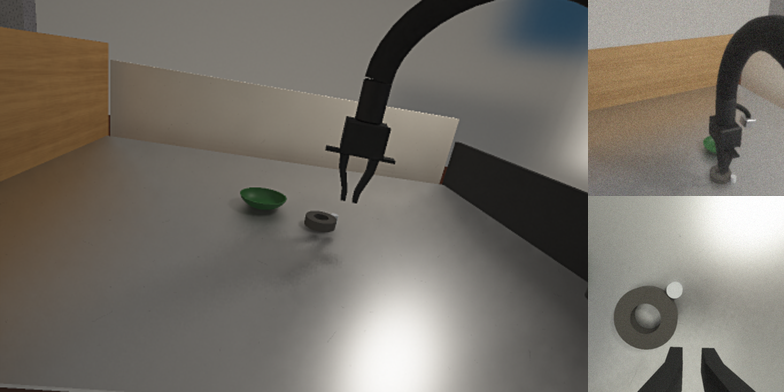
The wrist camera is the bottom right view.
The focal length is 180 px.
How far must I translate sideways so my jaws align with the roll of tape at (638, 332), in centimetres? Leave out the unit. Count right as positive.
-5.2
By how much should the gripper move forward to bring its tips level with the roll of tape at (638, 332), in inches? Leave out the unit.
2.1
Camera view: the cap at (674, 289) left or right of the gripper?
left
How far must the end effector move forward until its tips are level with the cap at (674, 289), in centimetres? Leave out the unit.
5.5
